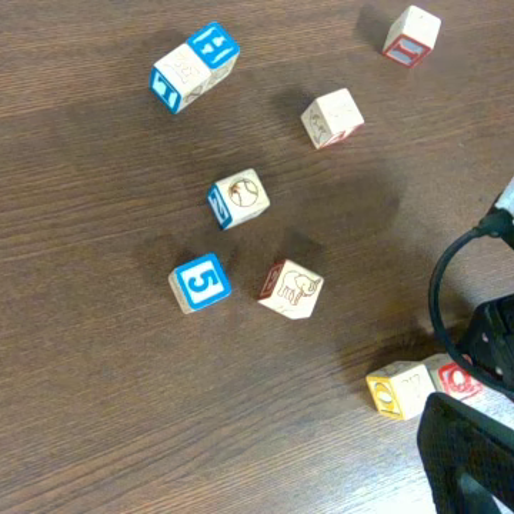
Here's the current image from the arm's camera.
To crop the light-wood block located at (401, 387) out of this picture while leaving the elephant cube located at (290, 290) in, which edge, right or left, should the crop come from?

right

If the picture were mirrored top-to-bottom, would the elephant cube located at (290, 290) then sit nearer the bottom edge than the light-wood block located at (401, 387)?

yes

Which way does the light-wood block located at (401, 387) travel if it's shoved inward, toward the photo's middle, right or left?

left

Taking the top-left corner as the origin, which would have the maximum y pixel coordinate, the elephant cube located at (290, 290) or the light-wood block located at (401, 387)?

the light-wood block

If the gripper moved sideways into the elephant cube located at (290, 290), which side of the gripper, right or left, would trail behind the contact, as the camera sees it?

left

